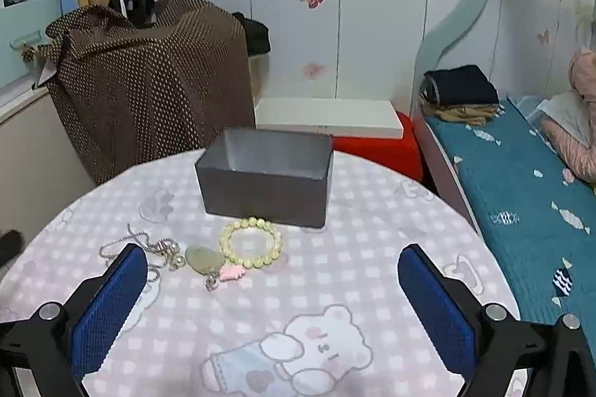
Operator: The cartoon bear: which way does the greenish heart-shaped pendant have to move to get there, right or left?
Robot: Right.
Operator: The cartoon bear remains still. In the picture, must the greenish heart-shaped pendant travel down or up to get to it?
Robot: Down.
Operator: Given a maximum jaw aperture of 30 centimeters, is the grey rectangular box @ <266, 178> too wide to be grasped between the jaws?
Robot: Nope.
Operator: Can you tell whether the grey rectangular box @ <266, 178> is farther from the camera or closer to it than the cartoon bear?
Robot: Farther.
